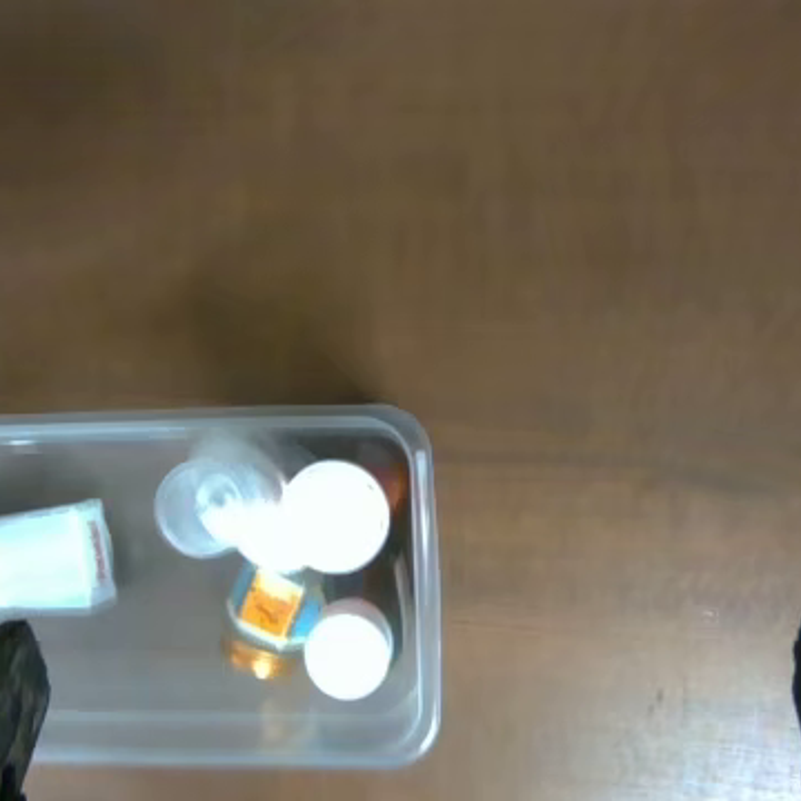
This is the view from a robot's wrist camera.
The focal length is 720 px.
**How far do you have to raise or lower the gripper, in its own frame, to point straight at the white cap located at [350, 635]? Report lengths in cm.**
down by 11 cm

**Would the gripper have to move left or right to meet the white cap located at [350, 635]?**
left

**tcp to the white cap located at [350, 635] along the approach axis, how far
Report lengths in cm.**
12 cm

